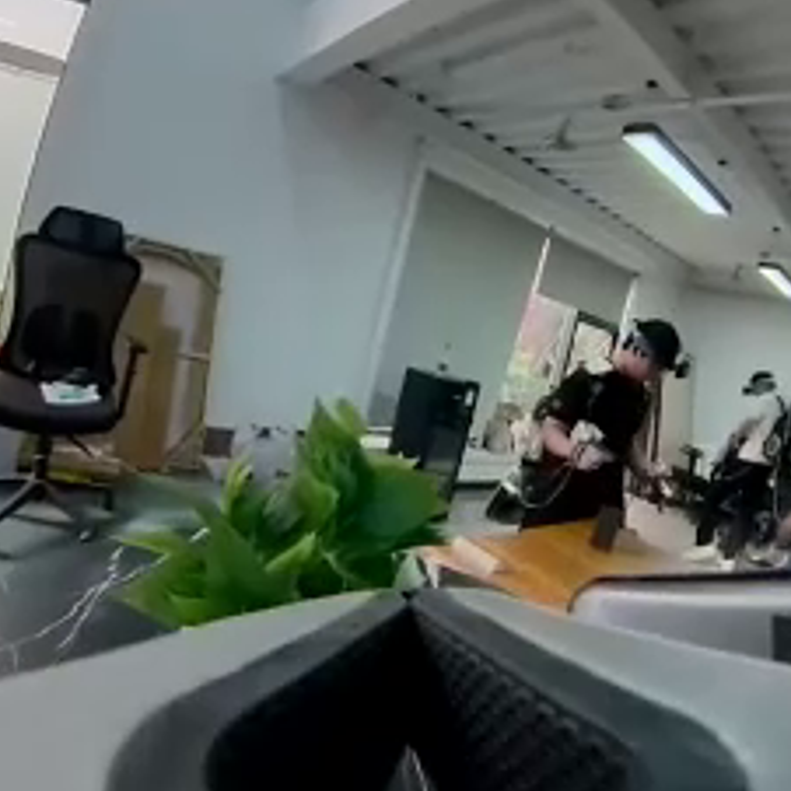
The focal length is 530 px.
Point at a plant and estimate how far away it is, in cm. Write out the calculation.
Pixel: (334, 526)
Edge pixels: (171, 622), (404, 461)
Apparent span = sqrt((404 - 171)^2 + (622 - 461)^2) = 283 px
Real span ≈ 21.6 cm
Depth = focal length * real span / apparent span = 530 * 21.6 / 283 = 40.5 cm
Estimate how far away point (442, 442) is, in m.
3.751
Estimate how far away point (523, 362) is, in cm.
491.8
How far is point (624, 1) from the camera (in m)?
1.734
